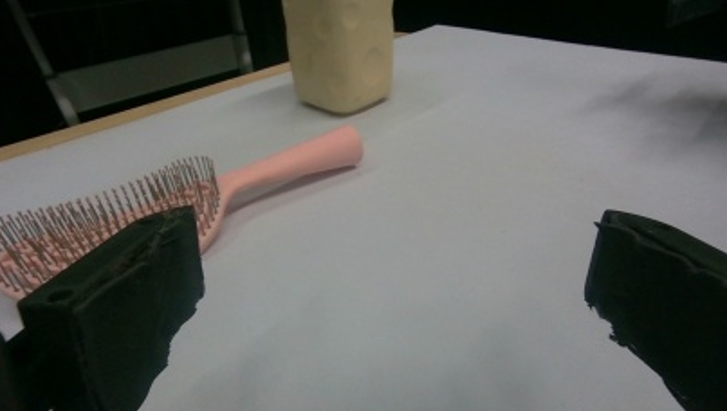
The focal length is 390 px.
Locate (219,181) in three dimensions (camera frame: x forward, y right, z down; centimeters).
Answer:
(24.8, -9.2, -1.6)

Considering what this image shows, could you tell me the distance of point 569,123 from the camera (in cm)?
35.0

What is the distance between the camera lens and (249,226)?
24.6 cm

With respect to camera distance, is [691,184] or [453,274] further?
[691,184]

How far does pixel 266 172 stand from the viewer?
258 millimetres

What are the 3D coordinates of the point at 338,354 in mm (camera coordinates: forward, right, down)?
(171, -11, 65)

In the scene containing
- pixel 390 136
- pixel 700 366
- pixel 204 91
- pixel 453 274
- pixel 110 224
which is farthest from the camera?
pixel 204 91

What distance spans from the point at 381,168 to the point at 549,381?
183 mm

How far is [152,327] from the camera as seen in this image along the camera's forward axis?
69 millimetres

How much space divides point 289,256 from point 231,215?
0.060m

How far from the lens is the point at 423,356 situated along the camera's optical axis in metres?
0.169

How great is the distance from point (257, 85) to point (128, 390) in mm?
448

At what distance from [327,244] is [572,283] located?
5.21 inches

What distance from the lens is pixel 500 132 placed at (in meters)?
0.342

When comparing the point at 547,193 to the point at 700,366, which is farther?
the point at 547,193

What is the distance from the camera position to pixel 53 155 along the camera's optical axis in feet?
1.101

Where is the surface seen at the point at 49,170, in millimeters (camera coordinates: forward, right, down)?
(314, -257, -29)

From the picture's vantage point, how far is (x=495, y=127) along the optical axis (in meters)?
0.349

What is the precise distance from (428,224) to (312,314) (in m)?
0.093

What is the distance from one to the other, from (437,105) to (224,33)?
1.692 meters

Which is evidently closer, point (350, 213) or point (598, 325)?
point (598, 325)

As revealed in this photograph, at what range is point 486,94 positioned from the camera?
41.4 cm

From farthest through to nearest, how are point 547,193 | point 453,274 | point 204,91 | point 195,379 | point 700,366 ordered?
point 204,91 > point 547,193 > point 453,274 > point 195,379 > point 700,366
